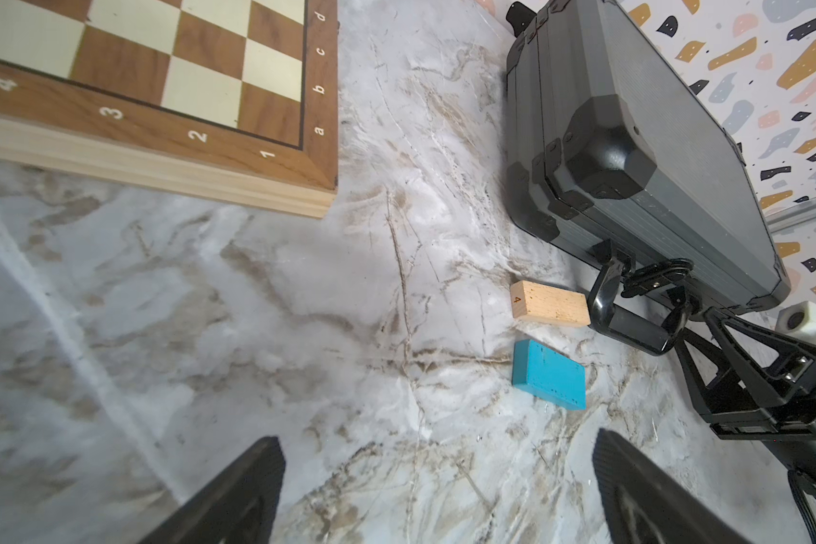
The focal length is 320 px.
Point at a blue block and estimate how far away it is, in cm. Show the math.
Pixel: (548, 374)
Endpoints: (540, 397), (560, 354)
Size in the image = sqrt((560 - 540)**2 + (397 - 354)**2) = 47 px
Actual size ~ 3.3 cm
Depth = focal length * actual size / size in the image = 320 * 3.3 / 47 = 22.5 cm
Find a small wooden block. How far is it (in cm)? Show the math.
Pixel: (545, 304)
Endpoints: (547, 323), (553, 287)
Size in the image = sqrt((553 - 547)**2 + (323 - 287)**2) = 36 px
Actual size ~ 2.8 cm
Depth = focal length * actual size / size in the image = 320 * 2.8 / 36 = 24.9 cm
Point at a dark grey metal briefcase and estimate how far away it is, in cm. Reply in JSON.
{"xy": [625, 164], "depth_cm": 20.7}
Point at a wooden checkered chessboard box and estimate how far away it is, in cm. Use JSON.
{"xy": [160, 76], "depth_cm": 13.1}
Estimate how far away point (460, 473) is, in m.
0.180
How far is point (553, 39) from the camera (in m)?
0.278
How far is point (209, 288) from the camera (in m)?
0.142
